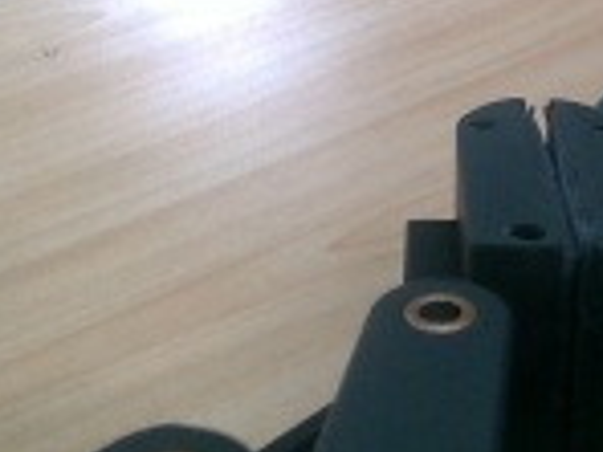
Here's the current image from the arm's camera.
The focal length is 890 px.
1. Quick check: how far is the spot at pixel 46,397 from the spot at pixel 230,173, in cm? Roughly is fine. Leave out the unit.
10
2. The spot at pixel 42,136 nearer to the lens than the spot at pixel 193,327?
nope
3. Is it the case that the spot at pixel 46,397 is closer to the camera than the spot at pixel 230,173?
yep
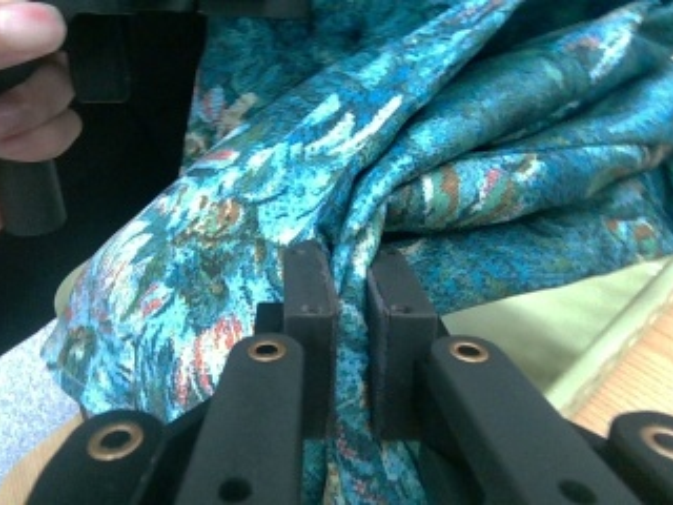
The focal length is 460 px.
4. Quick check: how far is the spot at pixel 45,375 from the spot at pixel 436,200, in cm? Roughly is fine. Leave out the unit.
133
